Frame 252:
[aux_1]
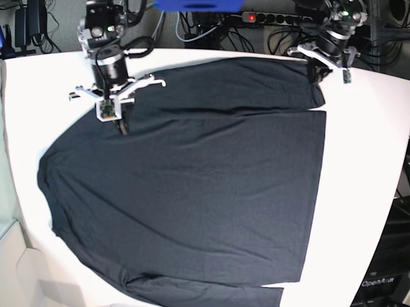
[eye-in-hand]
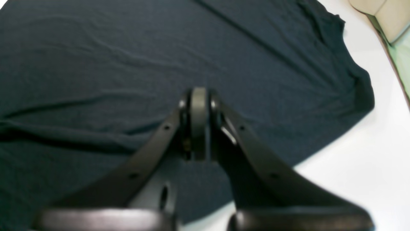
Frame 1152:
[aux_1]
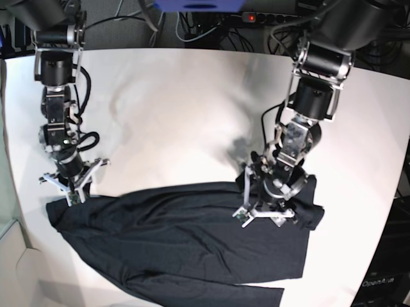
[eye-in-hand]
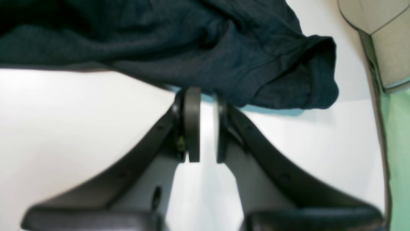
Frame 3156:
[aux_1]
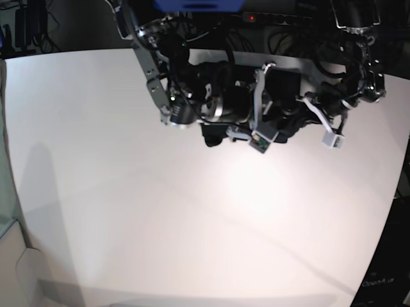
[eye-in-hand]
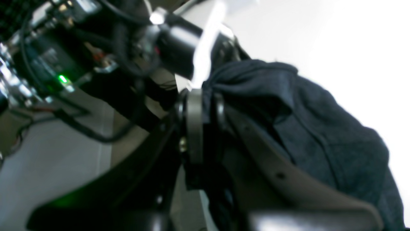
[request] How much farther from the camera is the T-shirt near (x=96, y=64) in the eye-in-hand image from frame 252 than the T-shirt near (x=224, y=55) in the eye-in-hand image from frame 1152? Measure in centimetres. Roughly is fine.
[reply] 11 cm
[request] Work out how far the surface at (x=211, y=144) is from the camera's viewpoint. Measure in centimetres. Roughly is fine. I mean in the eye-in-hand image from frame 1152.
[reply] 14 cm
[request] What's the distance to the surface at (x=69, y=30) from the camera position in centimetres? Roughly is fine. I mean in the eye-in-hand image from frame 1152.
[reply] 13 cm
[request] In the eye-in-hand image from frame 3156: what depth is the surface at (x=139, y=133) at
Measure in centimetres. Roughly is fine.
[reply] 146 cm
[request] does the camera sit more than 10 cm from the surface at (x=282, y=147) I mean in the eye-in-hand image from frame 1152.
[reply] yes
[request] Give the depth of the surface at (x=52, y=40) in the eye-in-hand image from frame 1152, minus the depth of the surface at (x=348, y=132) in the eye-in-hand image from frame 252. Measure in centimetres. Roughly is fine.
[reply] -13 cm
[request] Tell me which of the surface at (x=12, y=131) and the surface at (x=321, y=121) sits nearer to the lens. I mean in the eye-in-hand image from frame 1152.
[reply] the surface at (x=12, y=131)
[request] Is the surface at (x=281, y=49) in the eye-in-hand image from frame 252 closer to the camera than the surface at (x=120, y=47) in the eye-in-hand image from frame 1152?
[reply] no
